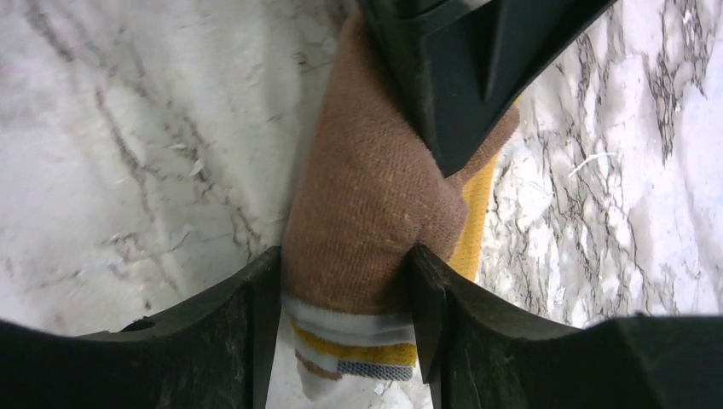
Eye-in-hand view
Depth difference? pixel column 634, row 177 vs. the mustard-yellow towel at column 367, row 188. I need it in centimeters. Something like 11.1 cm.
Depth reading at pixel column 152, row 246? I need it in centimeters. 13.6 cm.
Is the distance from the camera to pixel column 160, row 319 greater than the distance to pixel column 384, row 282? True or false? false
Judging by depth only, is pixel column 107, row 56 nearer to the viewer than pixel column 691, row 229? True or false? true
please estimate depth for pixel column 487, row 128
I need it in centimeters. 13.2 cm.
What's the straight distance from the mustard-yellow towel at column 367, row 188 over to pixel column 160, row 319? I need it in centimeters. ~6.9 cm
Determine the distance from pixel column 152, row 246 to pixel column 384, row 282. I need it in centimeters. About 8.7 cm apart.
